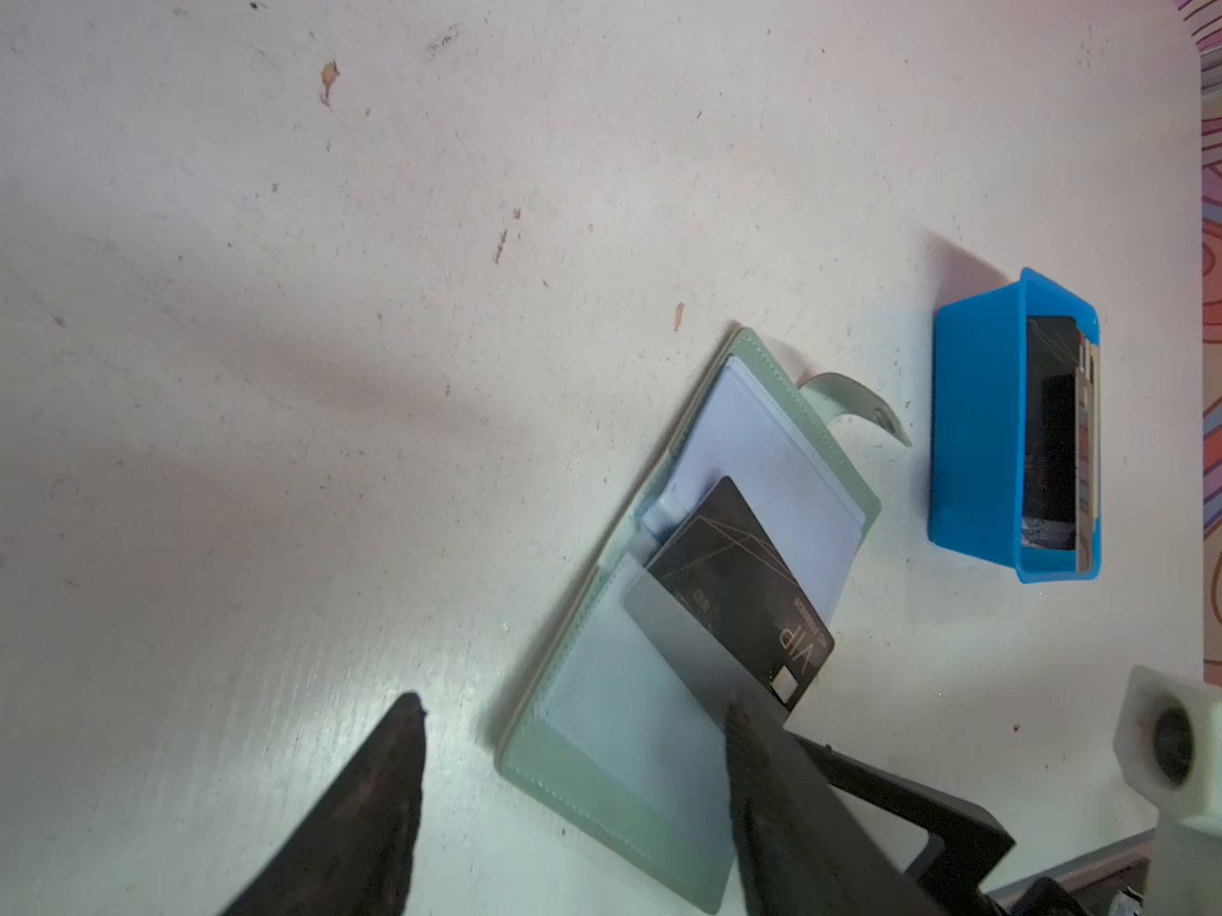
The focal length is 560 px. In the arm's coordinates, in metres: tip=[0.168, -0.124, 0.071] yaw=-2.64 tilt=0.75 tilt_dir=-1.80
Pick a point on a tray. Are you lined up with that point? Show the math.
Tray: at (972, 428)
Where the gripper would land if lowered vertically: (443, 629)
Gap right in the image ≈ 0.245 m
Gap up in the image ≈ 0.053 m
Image right, in the arm's axes = (cos(yaw), sin(yaw)) = (cos(-2.64), sin(-2.64)) = (-0.877, -0.481)
Image up, in the arm's axes = (-sin(yaw), cos(yaw)) = (0.481, -0.877)
Move = gap right * image right + gap up * image up = 0.245 * (-0.877, -0.481) + 0.053 * (0.481, -0.877) = (-0.189, -0.164) m
New position = tip + move = (0.168, -0.124) + (-0.189, -0.164) = (-0.021, -0.288) m
Distance to move = sqrt((-0.189)^2 + (-0.164)^2) = 0.250 m
Lined up (within 0.02 m)? 0.250 >= 0.02, so no
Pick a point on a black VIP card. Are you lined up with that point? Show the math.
Black VIP card: at (731, 586)
Where the gripper would land if lowered vertically: (443, 629)
Gap right in the image ≈ 0.096 m
Gap up in the image ≈ 0.001 m
Image right, in the arm's axes = (cos(yaw), sin(yaw)) = (cos(-2.64), sin(-2.64)) = (-0.877, -0.481)
Image up, in the arm's axes = (-sin(yaw), cos(yaw)) = (0.481, -0.877)
Move = gap right * image right + gap up * image up = 0.096 * (-0.877, -0.481) + 0.001 * (0.481, -0.877) = (-0.084, -0.047) m
New position = tip + move = (0.168, -0.124) + (-0.084, -0.047) = (0.084, -0.171) m
Distance to move = sqrt((-0.084)^2 + (-0.047)^2) = 0.096 m
Lined up (within 0.02 m)? 0.096 >= 0.02, so no
